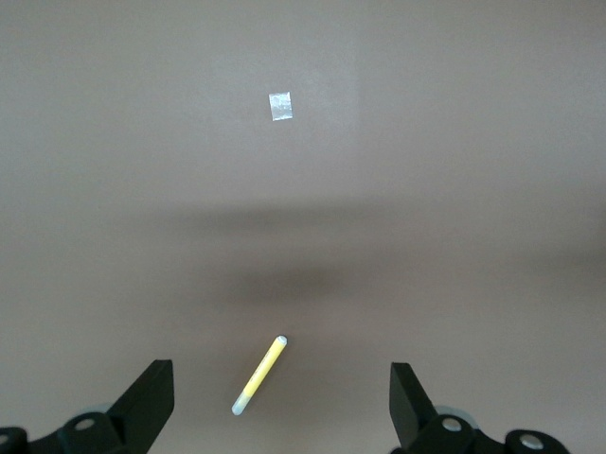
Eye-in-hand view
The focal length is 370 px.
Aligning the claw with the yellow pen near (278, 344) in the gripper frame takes 3 cm left and 12 cm down.
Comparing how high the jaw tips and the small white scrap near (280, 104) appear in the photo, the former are lower.
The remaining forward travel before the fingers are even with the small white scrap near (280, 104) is 28 cm.
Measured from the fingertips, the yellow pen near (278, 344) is 34 cm away.
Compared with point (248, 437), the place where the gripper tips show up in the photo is higher.
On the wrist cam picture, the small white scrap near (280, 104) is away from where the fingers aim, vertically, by 19 cm up.
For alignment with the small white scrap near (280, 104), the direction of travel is left.
